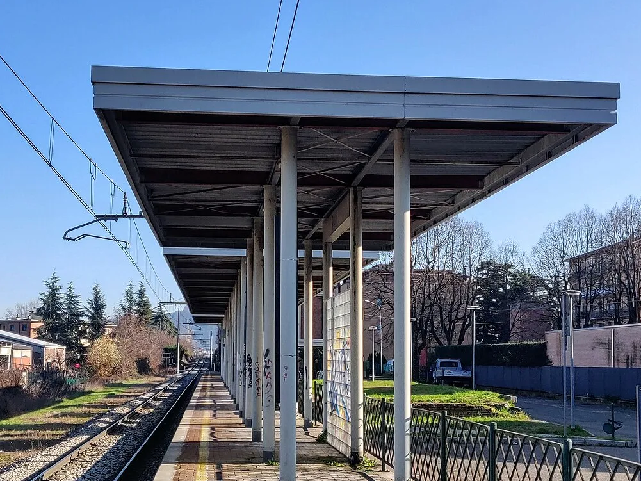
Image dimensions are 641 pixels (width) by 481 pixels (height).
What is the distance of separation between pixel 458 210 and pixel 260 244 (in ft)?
17.2

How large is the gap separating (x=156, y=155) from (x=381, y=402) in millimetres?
5967

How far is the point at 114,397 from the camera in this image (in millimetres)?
44396

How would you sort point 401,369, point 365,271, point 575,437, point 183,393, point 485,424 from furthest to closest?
1. point 365,271
2. point 183,393
3. point 575,437
4. point 401,369
5. point 485,424

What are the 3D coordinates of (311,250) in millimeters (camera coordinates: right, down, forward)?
(-249, 282, 21195)

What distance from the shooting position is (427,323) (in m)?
62.7

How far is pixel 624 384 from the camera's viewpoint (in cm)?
3919

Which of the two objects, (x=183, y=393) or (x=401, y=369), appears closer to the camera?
(x=401, y=369)

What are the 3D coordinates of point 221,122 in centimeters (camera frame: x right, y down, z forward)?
(-134, -157, 1079)

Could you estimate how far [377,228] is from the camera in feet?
67.2

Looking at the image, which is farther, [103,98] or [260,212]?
[260,212]

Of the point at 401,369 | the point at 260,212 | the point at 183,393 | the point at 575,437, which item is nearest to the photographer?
the point at 401,369

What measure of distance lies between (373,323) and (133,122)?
5759 cm

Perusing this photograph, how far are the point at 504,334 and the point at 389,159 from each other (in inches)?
2129

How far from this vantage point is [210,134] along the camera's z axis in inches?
461

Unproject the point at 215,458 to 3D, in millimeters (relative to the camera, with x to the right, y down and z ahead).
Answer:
(-2071, 4288, 15399)

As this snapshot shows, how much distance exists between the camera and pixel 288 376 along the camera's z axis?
1132 centimetres

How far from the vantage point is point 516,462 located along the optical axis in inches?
322

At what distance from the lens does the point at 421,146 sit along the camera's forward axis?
12431 millimetres

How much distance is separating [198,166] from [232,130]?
2.24 m

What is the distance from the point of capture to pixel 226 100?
10212mm

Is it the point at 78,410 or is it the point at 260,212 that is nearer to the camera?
the point at 260,212

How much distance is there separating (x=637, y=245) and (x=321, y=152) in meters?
51.6
